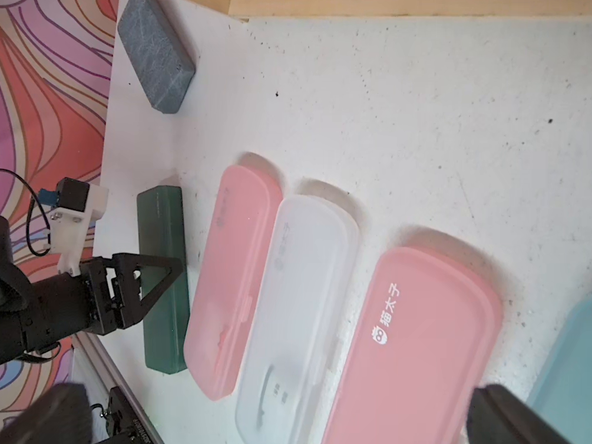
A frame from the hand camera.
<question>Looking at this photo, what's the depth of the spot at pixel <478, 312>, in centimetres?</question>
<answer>22.3 cm</answer>
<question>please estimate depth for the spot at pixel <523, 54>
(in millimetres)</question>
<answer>211 mm</answer>
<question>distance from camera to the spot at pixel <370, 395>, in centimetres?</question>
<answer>27.5 cm</answer>
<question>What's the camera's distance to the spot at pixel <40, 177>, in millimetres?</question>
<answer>631 mm</answer>
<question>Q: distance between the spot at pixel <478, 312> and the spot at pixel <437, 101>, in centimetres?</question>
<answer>11.8 cm</answer>
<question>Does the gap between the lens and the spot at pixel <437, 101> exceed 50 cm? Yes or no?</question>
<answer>no</answer>
